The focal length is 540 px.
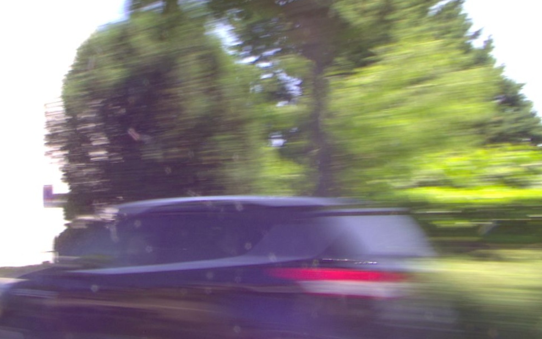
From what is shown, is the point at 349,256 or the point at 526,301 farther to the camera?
the point at 526,301

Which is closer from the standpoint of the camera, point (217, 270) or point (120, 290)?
point (217, 270)

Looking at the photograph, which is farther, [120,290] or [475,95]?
[475,95]

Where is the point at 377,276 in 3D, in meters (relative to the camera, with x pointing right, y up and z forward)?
(0.68, -0.68, 3.63)

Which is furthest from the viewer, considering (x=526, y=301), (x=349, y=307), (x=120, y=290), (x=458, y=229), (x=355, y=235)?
(x=458, y=229)

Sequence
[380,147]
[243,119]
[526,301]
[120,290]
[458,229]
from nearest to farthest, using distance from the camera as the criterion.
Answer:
[120,290] < [526,301] < [458,229] < [380,147] < [243,119]

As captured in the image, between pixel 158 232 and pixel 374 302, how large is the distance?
68.7 inches

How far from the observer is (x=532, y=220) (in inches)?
359

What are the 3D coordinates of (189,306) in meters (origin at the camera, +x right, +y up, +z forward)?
(-0.61, -0.98, 3.94)

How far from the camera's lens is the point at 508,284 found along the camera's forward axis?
5815mm

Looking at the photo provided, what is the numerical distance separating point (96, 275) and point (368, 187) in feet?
27.6

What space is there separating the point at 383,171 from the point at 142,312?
783 cm

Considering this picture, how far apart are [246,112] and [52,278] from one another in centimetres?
905

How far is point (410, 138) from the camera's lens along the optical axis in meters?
9.84

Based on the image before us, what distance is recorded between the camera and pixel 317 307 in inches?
142

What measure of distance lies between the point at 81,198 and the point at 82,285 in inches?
351

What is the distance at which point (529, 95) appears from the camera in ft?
137

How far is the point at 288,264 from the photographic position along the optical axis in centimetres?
370

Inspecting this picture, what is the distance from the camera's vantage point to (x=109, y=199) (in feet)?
39.7

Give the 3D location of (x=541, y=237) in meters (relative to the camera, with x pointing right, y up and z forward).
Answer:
(4.20, -1.06, 9.15)

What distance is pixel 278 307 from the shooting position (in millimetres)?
3641

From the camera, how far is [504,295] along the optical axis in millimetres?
5833

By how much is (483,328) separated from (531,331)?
1.35ft
